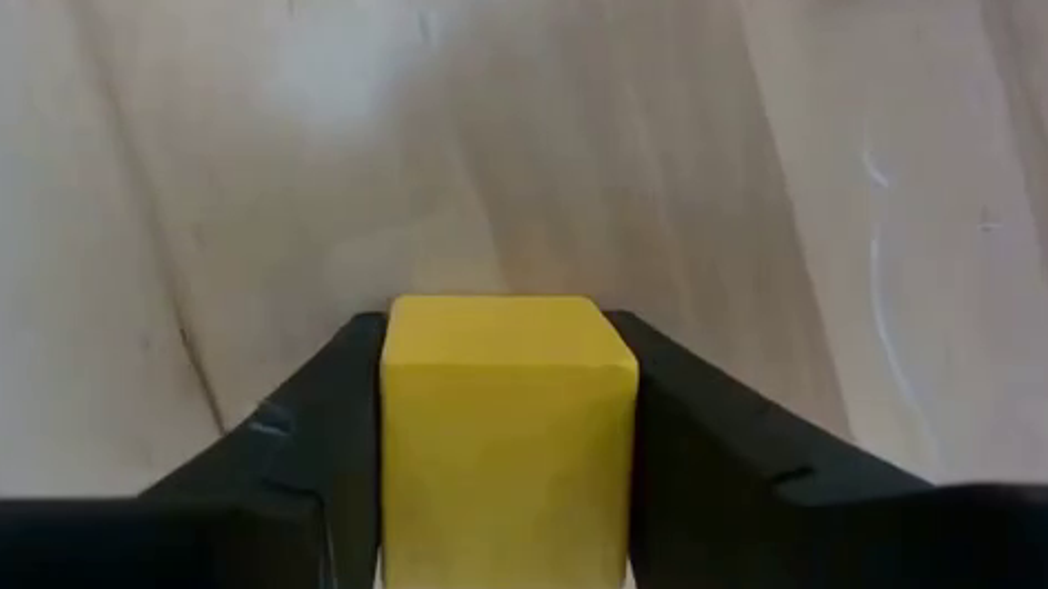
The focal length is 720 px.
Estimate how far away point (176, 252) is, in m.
0.110
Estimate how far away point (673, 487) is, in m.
0.078
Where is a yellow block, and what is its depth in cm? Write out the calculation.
Position in the image: (507, 367)
Edges: (383, 447), (631, 447)
Size in the image = 631 − 383 = 248 px
Real size ≈ 2.9 cm
Depth = focal length × real size / size in the image = 720 × 2.9 / 248 = 8.4 cm
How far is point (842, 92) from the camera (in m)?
0.102
